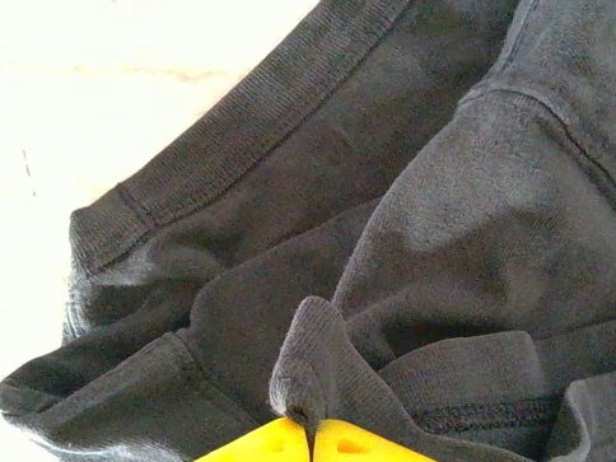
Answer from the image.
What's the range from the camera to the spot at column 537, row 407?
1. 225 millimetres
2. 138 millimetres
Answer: 2
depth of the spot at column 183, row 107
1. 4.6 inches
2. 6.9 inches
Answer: 2
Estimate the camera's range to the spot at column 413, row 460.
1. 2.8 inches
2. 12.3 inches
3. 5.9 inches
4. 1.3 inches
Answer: 1
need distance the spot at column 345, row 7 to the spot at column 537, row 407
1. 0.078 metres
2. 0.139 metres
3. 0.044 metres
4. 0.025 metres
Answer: 2
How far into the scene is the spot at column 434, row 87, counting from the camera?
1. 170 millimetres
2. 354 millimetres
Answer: 1
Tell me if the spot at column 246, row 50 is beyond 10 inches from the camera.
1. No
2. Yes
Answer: 1
